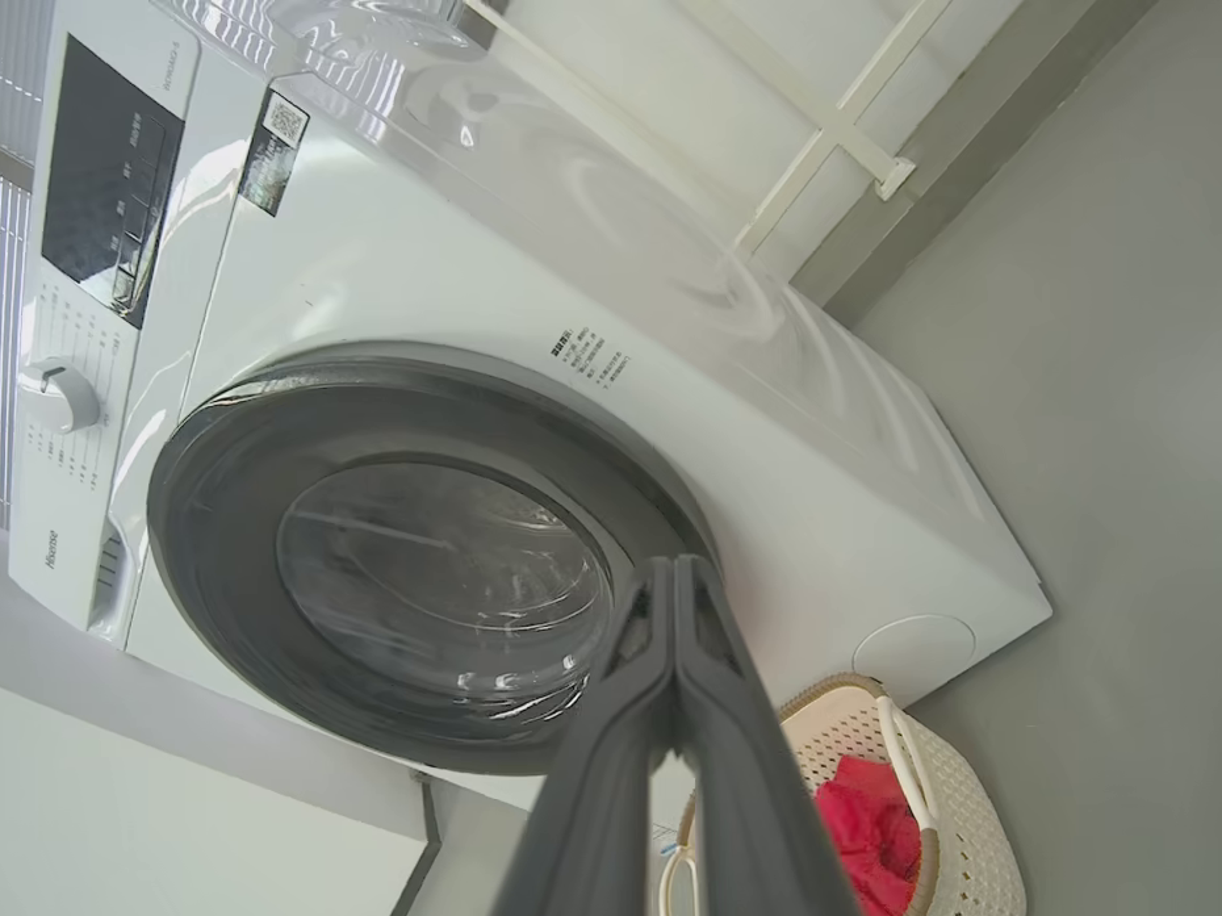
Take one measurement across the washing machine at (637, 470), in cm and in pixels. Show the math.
Real span ≈ 80.4 cm
Opposite edges: (30, 240), (1037, 623)
Apparent span = √((1037 - 30)² + (623 - 240)²) = 1077 px
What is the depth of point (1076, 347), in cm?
68.8
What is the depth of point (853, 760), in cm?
56.3
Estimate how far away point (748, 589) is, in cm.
53.7
